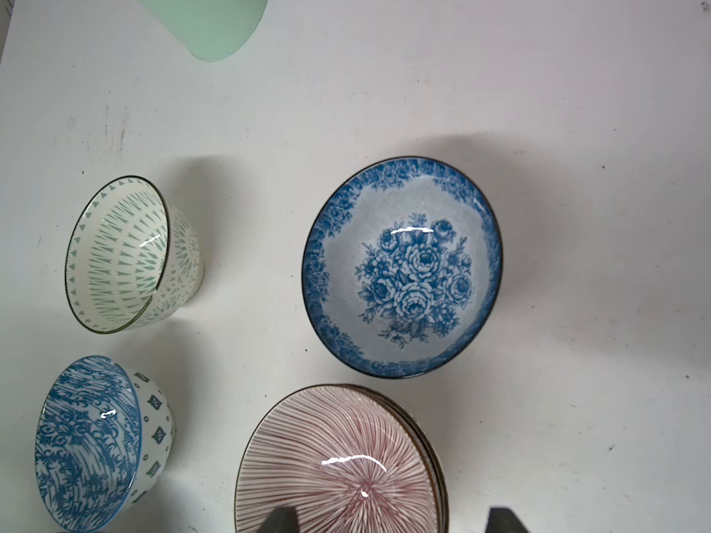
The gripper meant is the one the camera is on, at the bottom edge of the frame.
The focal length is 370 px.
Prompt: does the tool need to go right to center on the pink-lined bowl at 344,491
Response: No

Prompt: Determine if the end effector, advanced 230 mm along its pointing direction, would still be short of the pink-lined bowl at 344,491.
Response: No

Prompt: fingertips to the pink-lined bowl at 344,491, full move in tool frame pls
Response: Left: 25 mm, down: 101 mm and forward: 94 mm

